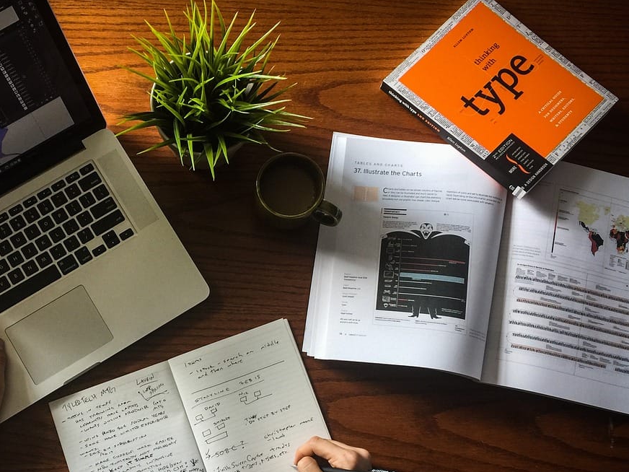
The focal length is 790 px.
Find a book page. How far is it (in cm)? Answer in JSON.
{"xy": [405, 257], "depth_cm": 89.2}
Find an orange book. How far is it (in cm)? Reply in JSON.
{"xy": [498, 94], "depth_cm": 89.7}
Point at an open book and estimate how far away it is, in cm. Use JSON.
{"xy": [190, 449], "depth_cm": 88.0}
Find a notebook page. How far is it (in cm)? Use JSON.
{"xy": [136, 471], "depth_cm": 87.1}
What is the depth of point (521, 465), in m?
0.89
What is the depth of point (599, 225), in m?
0.91
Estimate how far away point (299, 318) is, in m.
0.90
